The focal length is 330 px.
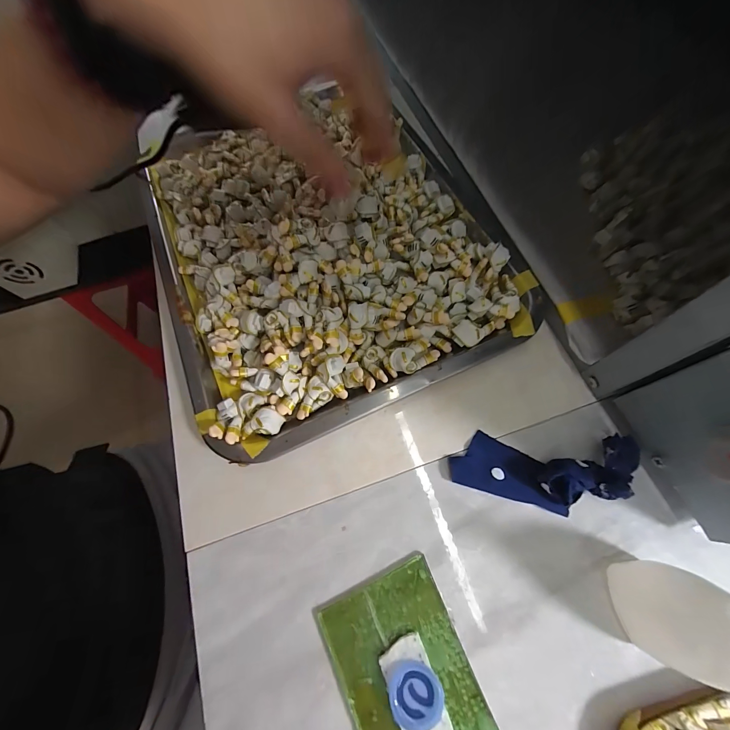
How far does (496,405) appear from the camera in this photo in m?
0.229

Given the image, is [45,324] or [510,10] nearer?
[510,10]

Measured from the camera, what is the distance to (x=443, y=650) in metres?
0.177

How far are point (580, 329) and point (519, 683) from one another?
0.687 feet

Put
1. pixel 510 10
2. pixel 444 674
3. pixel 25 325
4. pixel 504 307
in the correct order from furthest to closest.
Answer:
1. pixel 25 325
2. pixel 510 10
3. pixel 504 307
4. pixel 444 674

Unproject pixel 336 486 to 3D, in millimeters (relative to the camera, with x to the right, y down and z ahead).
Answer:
(-19, 80, 215)

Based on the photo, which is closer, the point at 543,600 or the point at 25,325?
the point at 543,600

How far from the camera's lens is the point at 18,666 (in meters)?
0.222

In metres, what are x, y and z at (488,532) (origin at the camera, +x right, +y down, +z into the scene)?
(0.076, 0.103, 0.201)

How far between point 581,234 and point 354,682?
33.4 centimetres

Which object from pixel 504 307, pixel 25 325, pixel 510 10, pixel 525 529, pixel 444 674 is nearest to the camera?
pixel 444 674

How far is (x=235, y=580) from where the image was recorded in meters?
0.198

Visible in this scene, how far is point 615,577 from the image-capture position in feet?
0.589

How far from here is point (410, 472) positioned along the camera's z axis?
21.7cm

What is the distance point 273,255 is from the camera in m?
0.241

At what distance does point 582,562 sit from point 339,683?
0.501 ft

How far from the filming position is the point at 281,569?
7.83 inches

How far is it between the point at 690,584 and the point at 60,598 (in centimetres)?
39.7

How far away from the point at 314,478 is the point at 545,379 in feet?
0.577

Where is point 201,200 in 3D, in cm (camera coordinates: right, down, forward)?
(-14.7, -14.7, 29.3)

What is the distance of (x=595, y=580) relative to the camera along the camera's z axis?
0.617 feet

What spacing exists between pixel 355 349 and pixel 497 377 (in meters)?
0.104

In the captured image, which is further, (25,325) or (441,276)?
(25,325)
